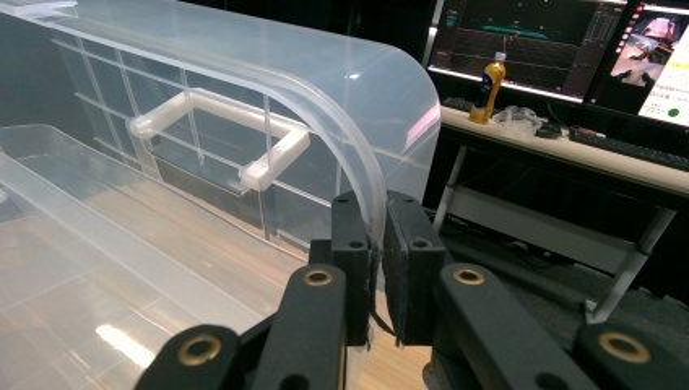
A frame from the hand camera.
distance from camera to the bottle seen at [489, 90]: 1121 mm
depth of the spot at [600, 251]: 1397 mm
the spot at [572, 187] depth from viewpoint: 1642 mm
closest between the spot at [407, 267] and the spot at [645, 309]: The spot at [407, 267]
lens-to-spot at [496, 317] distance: 61 mm
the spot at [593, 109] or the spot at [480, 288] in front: The spot at [480, 288]
